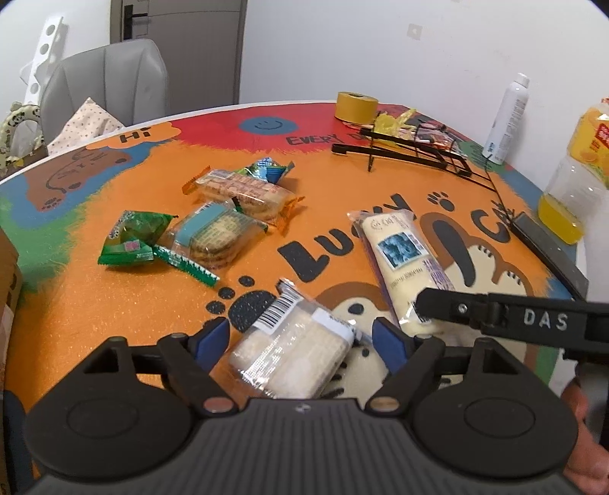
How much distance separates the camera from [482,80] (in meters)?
0.54

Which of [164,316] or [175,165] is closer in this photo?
[164,316]

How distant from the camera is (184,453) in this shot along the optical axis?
0.137ft

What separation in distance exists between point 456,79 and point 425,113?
16.4cm

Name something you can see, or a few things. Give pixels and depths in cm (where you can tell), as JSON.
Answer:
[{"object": "tabletop", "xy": [76, 297], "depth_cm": 16.4}, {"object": "long cake pack", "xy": [403, 262], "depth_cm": 19.4}, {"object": "wire rack", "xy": [414, 150]}, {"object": "clear wafer pack", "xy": [293, 352]}]

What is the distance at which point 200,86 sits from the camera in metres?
1.58

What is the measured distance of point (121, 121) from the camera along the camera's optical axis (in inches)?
29.40

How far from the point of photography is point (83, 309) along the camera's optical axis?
0.16m

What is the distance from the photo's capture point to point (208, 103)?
5.583 ft

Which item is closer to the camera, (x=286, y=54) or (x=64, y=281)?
(x=64, y=281)

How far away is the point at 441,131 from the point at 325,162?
16.53 inches

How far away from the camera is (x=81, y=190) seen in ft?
0.84

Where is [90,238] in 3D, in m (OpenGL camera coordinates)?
(-0.193, 0.014, -0.207)

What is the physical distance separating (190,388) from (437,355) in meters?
0.08

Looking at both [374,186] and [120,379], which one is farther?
[374,186]

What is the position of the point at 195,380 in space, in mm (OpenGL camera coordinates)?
(-30, -35, -70)

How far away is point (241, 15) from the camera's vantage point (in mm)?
1330
